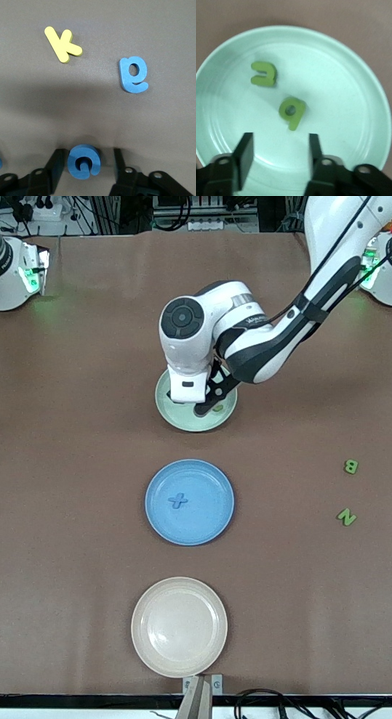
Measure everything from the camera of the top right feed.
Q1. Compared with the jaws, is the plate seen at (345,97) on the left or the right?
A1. Right.

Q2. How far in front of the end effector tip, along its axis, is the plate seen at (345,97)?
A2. 4.4 cm.

